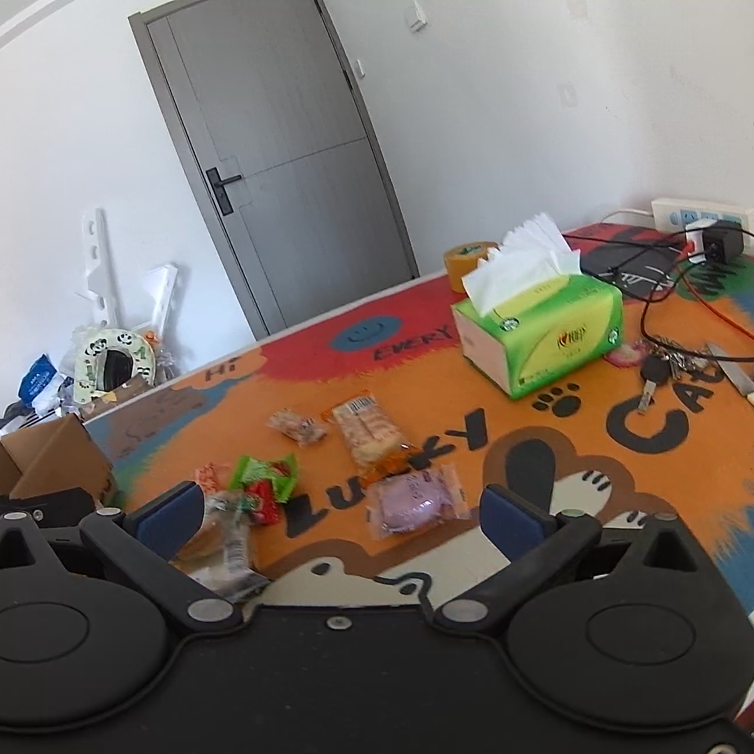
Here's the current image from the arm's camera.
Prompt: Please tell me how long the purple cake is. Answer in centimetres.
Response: It's 6.0 centimetres long.

